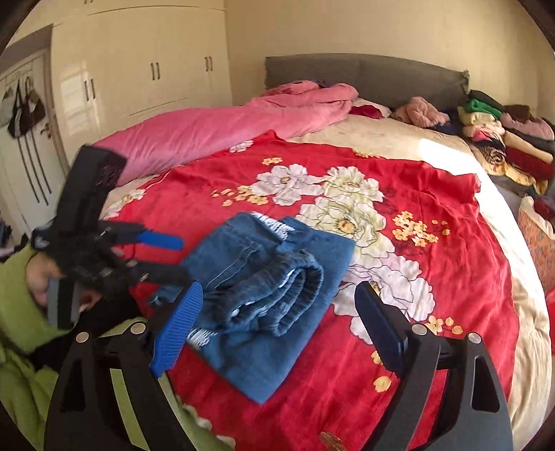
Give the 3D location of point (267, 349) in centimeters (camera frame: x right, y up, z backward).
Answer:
(-1.0, -12.4, -19.4)

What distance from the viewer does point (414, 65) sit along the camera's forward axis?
50.72 inches

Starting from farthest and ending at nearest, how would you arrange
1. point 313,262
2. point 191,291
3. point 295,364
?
point 313,262
point 295,364
point 191,291

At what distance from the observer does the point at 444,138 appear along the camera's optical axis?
1.017 m

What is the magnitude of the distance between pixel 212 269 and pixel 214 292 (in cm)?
3.6

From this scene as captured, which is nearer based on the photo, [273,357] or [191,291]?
[191,291]

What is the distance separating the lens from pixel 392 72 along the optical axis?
143.4cm

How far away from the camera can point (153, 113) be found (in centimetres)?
191.5

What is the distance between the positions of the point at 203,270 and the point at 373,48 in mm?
2434

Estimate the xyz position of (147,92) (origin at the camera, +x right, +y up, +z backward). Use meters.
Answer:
(-1.403, 1.437, -1.733)

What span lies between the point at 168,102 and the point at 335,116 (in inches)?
76.61

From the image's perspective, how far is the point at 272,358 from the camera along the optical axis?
186mm

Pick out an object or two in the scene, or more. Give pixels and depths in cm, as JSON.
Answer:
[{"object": "grey headboard", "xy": [363, 77], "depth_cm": 160.2}, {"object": "pink quilt", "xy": [216, 130], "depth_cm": 70.8}]

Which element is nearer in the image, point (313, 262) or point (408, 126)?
point (313, 262)

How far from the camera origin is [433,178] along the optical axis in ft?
1.411

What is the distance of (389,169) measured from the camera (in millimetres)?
487

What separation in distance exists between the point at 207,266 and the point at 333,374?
0.187m

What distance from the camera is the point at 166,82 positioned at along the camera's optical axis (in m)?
1.855
